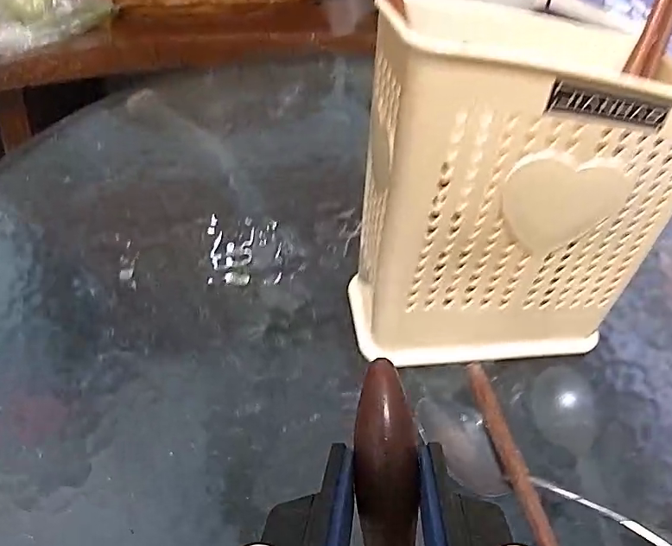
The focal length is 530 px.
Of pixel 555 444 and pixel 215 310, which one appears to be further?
pixel 215 310

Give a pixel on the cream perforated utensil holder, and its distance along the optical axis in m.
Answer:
(529, 216), 0.192 m

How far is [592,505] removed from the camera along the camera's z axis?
0.652 ft

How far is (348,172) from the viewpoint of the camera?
381 millimetres

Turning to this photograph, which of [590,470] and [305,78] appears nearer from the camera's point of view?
[590,470]

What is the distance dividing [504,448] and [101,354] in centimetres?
19.6

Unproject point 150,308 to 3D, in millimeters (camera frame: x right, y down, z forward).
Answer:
(-98, 17, 269)

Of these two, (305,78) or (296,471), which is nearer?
(296,471)

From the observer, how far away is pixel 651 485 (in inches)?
8.11

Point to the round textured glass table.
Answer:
(89, 302)

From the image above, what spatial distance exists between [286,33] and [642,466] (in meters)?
0.597

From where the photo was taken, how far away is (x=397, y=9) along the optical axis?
186mm

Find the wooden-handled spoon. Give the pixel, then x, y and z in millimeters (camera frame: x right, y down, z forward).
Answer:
(387, 518), at (11, 54, 108)

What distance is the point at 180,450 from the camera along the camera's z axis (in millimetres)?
211

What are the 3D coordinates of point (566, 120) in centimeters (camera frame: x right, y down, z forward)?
(7.7, -5.4, 16.4)

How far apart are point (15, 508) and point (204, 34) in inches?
22.42

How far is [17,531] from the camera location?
17.2 centimetres

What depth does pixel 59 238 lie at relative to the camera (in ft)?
1.006

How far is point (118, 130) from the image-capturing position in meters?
0.415
